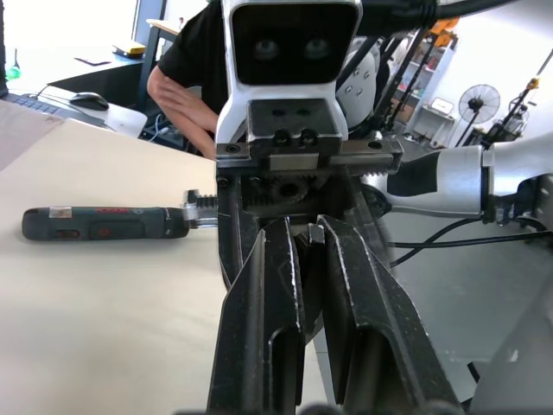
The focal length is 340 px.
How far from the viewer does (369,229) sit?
4.87 inches

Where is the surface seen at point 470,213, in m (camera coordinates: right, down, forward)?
(0.176, 0.008, 0.298)

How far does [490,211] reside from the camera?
0.28 m

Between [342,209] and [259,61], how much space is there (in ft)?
0.21

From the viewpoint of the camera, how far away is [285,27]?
0.366 feet

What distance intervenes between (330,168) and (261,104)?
37 mm

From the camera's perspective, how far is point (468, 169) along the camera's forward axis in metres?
0.29

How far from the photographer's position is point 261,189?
141mm

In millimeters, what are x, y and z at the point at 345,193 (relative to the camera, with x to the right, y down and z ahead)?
(29, -5, 136)

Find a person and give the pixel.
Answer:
(187, 78)

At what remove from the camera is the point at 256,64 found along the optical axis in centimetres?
12.5

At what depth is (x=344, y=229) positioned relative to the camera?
0.08 metres

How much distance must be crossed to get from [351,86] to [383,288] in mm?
199

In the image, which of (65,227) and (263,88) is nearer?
(263,88)

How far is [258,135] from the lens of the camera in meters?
0.12

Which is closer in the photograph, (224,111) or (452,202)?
(224,111)

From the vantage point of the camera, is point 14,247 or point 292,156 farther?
point 14,247

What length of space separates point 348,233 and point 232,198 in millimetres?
58
